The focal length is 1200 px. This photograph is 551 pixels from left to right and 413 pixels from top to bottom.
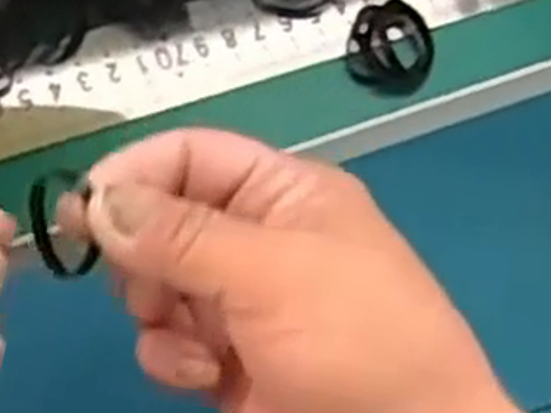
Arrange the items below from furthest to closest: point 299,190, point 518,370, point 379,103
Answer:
point 518,370
point 379,103
point 299,190

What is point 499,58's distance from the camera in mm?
405

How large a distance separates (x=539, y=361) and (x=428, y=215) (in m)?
0.168

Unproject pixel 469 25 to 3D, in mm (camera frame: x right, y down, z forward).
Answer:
(66, -61, 408)

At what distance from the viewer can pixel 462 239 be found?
3.766 ft

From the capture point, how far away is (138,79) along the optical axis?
0.392m

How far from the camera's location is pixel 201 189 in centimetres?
30.2

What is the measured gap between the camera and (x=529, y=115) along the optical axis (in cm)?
110.9

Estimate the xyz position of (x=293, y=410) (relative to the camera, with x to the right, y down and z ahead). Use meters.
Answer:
(0.004, 0.047, 0.277)

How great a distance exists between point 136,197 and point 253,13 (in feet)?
0.454

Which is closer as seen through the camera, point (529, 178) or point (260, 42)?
point (260, 42)

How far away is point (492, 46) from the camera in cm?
40.7

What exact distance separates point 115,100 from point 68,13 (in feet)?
0.125

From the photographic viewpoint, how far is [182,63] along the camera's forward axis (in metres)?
0.395

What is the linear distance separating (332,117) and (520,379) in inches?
30.44

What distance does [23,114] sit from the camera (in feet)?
1.253

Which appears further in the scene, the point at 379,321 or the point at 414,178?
the point at 414,178

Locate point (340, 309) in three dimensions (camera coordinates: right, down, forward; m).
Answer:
(0.014, 0.022, 0.259)

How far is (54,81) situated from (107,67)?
0.018m

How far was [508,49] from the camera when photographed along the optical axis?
16.02 inches

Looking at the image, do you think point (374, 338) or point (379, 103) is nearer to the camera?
point (374, 338)

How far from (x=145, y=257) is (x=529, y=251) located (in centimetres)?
89.1

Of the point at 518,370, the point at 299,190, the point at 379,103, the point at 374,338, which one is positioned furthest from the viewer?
the point at 518,370
